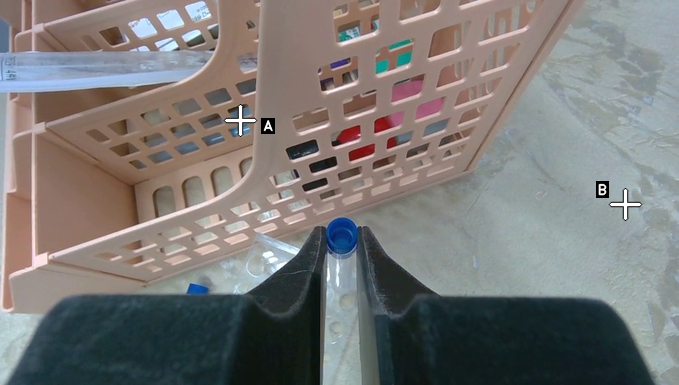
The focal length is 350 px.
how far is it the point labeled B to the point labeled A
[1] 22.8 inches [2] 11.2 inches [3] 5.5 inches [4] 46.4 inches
[2]

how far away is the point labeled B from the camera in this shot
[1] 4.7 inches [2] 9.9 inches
[2]

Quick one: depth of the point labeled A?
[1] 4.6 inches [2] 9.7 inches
[2]

